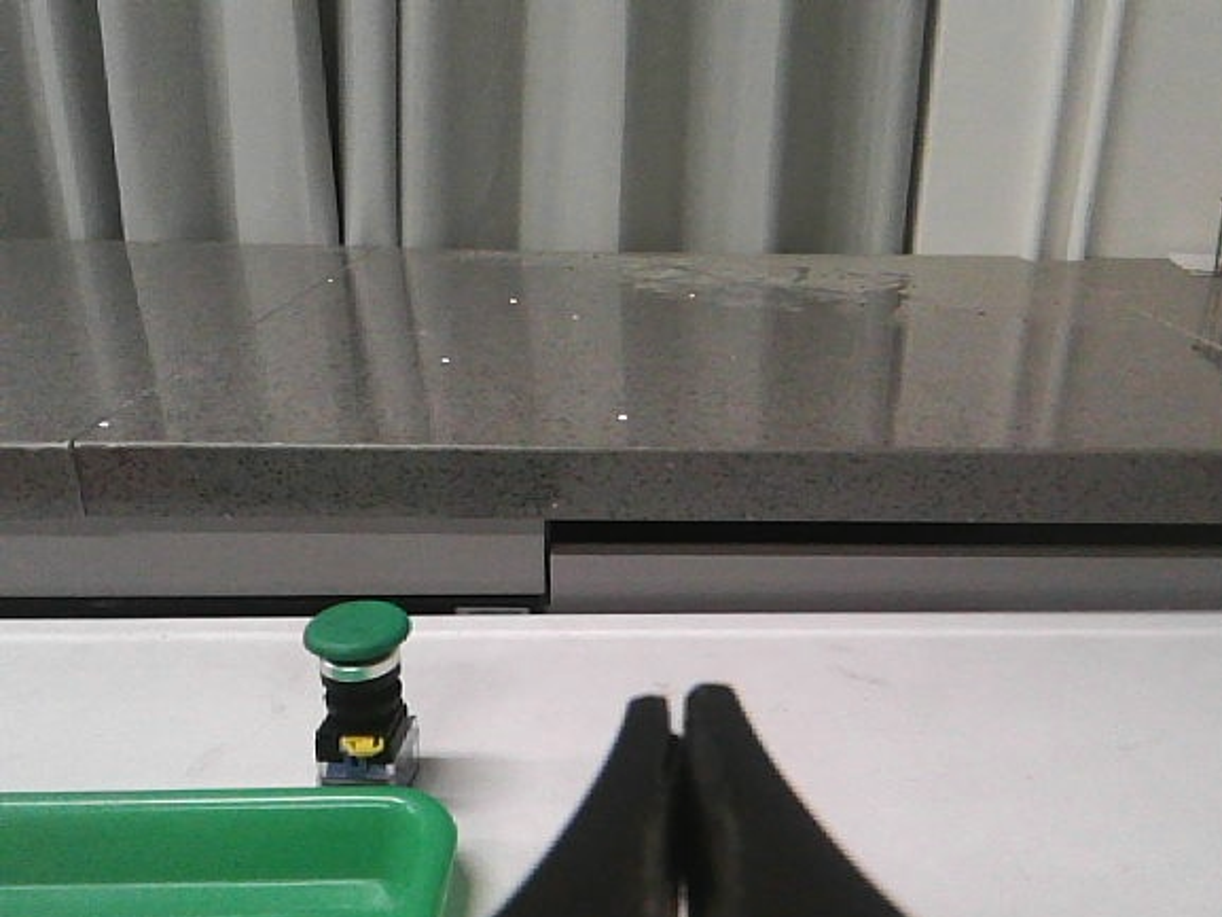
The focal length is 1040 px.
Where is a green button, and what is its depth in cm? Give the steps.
Pixel: (361, 630)
Edge pixels: (306, 633), (407, 633)
Size in the image = 407 - 306 = 101 px
Actual size: about 3.7 cm
Depth = focal length * actual size / size in the image = 1040 * 3.7 / 101 = 38.1 cm
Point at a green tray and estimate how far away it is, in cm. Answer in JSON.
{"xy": [149, 901], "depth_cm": 36.7}
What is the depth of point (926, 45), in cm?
104.6
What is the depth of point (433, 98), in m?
1.081
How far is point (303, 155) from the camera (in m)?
1.084
